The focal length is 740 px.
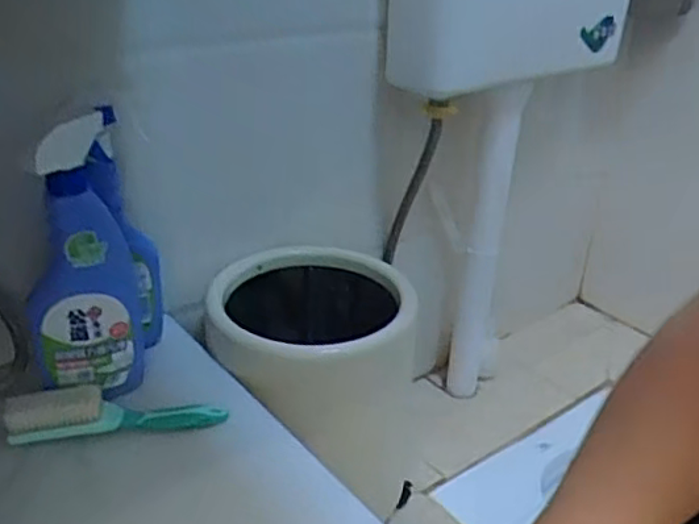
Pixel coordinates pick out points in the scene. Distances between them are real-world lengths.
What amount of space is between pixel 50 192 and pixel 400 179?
1.683 ft

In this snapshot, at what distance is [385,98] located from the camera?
89.5 cm

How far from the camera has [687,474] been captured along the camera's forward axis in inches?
16.08

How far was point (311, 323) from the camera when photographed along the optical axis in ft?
2.98

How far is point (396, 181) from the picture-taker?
1013mm

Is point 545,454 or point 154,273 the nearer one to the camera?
point 154,273

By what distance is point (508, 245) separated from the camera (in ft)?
4.21

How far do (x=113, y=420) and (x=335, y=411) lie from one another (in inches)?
15.38

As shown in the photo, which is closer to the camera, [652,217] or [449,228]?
[449,228]

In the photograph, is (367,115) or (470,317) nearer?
(367,115)

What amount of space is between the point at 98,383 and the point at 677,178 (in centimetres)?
106.6

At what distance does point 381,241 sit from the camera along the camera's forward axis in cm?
108.7

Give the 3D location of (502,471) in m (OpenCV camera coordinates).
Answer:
(0.220, 0.302, 1.058)

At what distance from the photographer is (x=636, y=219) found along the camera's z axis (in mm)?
1376

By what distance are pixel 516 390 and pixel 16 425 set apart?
82.9 centimetres

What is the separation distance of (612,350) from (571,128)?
1.433 ft

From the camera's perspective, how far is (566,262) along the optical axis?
1397 mm

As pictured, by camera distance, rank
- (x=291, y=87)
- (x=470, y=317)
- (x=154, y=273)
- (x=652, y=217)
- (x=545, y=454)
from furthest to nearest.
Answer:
1. (x=652, y=217)
2. (x=470, y=317)
3. (x=545, y=454)
4. (x=291, y=87)
5. (x=154, y=273)

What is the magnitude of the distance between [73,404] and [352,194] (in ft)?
1.63

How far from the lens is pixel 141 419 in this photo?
0.68 meters

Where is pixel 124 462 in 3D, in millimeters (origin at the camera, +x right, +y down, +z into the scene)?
(-192, 171, 626)

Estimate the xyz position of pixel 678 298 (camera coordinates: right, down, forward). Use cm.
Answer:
(66.8, 7.4, 149.8)

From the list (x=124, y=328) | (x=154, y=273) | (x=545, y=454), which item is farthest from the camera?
(x=545, y=454)
